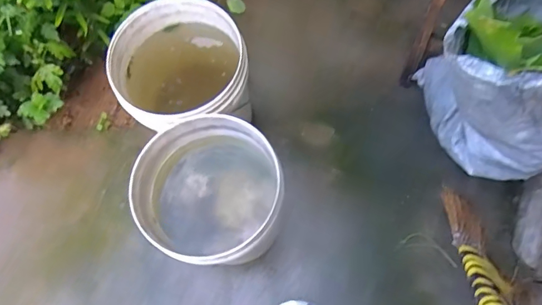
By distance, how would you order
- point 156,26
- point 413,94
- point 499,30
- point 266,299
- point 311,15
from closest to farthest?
point 499,30 < point 156,26 < point 266,299 < point 413,94 < point 311,15

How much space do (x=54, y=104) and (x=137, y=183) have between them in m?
0.399

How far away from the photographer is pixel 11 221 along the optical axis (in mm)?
1242

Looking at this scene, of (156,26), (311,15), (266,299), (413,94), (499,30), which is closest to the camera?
(499,30)

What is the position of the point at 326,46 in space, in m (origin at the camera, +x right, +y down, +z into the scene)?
(0.173, -0.331, 1.357)

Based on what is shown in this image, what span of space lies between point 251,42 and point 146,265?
82.0 centimetres

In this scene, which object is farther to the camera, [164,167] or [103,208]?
[103,208]

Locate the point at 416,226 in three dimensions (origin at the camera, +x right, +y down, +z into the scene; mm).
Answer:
(383, 195, 1143)

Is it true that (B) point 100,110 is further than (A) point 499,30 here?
Yes

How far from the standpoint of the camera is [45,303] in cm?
117.3

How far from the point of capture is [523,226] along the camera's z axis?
1.124m

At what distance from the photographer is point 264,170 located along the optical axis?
116.4 centimetres

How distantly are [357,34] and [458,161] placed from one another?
52.9 cm

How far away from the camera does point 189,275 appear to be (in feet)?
3.931

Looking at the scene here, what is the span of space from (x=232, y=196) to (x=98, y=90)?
1.835 feet

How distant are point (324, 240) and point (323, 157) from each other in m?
0.243

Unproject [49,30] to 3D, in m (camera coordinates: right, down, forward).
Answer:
(-0.539, -0.298, 1.058)

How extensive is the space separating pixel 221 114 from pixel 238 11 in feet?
2.071

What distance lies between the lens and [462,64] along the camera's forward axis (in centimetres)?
71.1

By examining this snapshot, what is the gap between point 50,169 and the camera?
4.142 ft

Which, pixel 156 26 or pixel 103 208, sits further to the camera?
pixel 103 208

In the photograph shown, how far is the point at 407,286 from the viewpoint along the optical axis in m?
1.123

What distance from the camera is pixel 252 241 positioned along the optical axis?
84.4 centimetres
